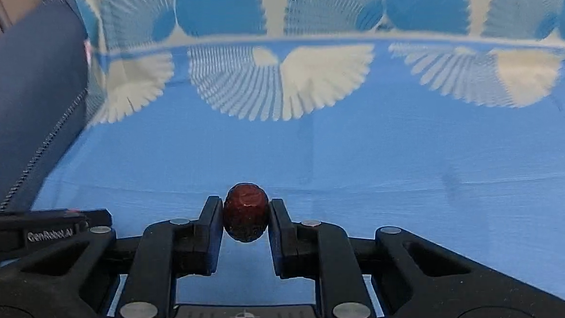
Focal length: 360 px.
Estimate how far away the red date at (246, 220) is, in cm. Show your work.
Physical size ~ 2.4 cm
Opposite edges: (246, 183), (246, 242)
Size in the image = 242 - 183 = 59 px
Depth = focal length * physical size / size in the image = 360 * 2.4 / 59 = 14.6 cm
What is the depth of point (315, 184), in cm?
34.7
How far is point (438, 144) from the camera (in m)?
0.342
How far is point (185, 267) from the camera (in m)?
0.093
